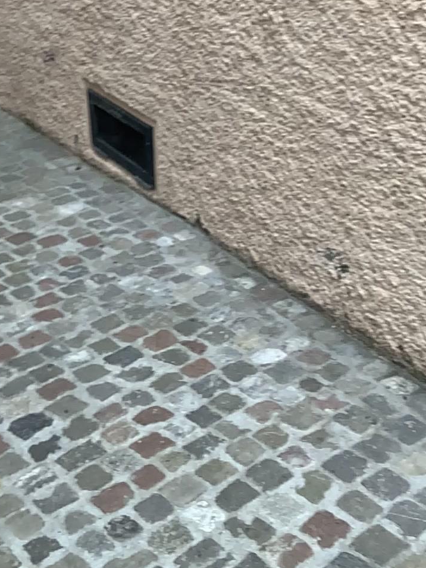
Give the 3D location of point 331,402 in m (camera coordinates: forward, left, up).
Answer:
(2.65, -0.32, -0.32)

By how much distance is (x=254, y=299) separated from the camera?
3.21 meters

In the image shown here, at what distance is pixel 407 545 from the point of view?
2148 mm

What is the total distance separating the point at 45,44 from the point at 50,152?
0.54m

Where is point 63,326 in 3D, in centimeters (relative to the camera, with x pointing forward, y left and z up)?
(309, 47, -13)

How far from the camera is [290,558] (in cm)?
212

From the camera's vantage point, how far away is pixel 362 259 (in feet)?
9.29

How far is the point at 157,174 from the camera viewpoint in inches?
146

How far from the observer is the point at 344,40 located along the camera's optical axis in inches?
102

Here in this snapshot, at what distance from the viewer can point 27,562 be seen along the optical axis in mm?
2153

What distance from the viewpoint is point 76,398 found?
2.72m

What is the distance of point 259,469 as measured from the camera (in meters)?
2.40

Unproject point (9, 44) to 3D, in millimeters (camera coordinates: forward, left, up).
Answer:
(4493, 968, 1132)
